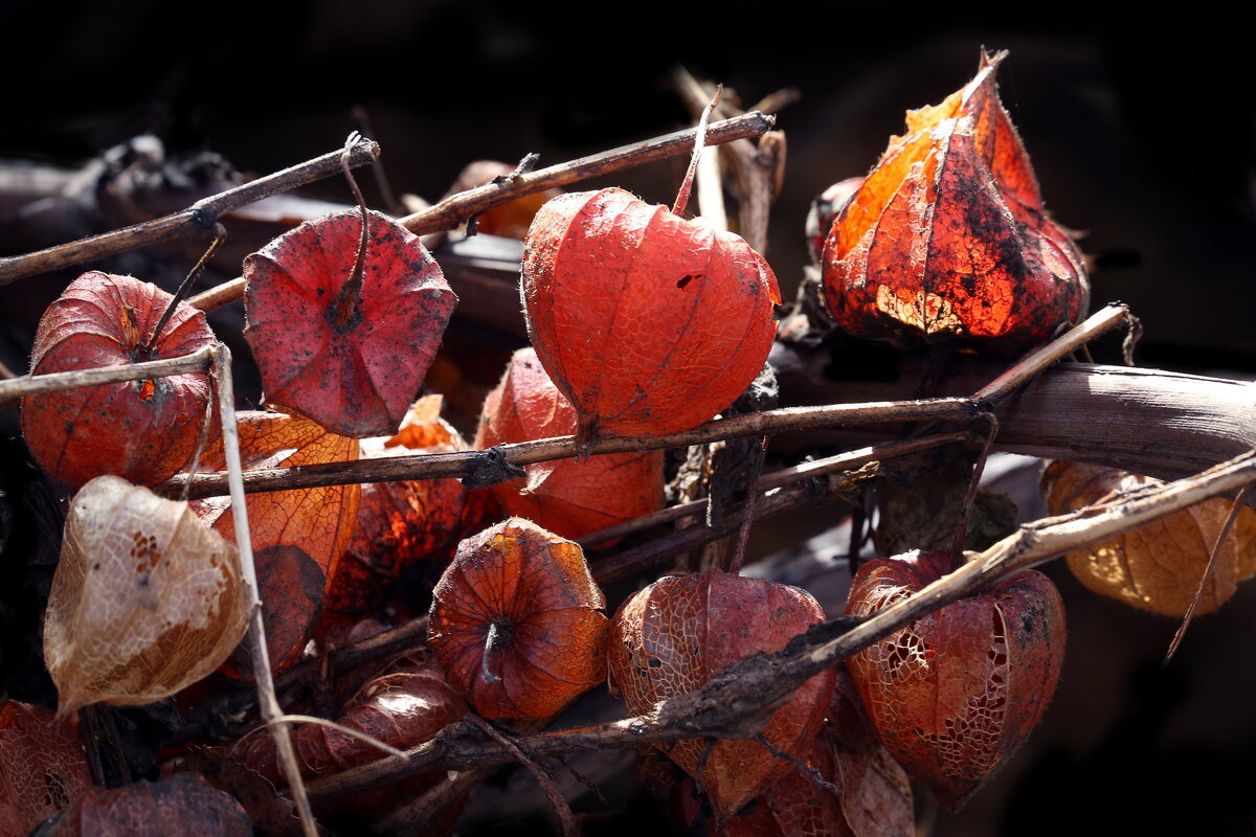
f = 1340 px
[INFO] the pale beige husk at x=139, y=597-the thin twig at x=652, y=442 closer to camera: pale beige husk
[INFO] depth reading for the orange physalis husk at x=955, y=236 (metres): 0.260
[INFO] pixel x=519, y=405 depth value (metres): 0.276
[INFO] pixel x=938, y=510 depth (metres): 0.289
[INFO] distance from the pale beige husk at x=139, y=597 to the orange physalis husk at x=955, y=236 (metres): 0.162
